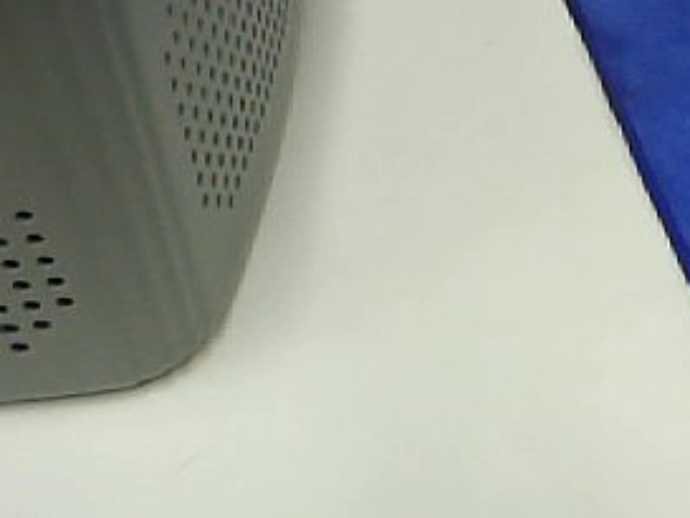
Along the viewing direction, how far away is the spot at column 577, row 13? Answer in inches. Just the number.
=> 22.6
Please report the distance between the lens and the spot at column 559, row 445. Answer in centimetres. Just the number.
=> 42.0
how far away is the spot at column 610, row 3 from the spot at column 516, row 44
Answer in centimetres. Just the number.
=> 5.0
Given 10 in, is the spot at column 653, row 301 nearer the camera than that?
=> no
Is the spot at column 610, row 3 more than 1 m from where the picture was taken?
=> no
